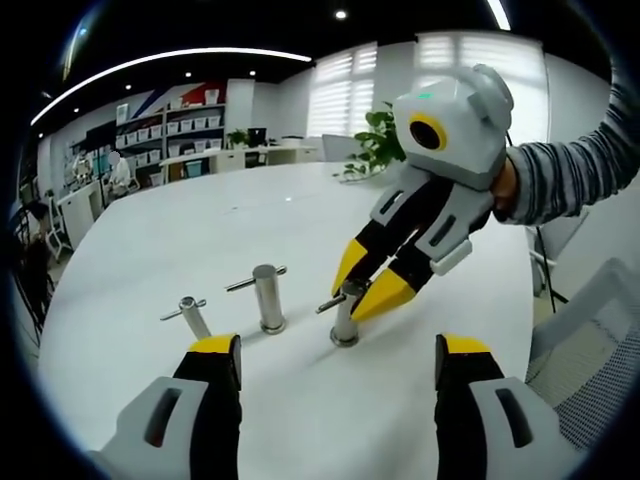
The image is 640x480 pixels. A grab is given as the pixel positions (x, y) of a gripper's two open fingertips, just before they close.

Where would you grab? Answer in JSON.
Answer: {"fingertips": [[226, 315], [294, 288]]}

